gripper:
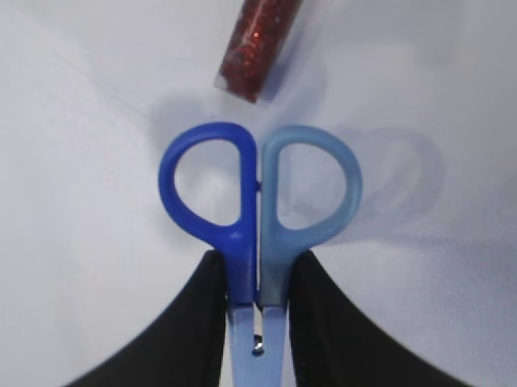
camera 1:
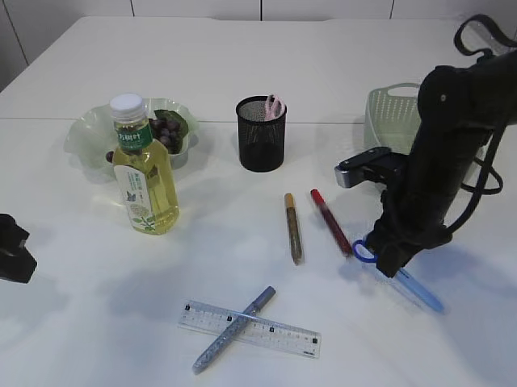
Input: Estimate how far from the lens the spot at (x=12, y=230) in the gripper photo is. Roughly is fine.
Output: Looks like 16 centimeters.
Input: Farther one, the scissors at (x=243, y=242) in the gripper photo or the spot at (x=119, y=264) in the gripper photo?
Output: The more distant is the spot at (x=119, y=264) in the gripper photo.
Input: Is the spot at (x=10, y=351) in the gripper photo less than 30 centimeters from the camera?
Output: Yes.
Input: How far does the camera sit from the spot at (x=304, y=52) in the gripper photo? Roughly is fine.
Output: Close to 12 centimeters.
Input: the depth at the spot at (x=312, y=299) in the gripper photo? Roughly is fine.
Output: It's 9 centimeters away.
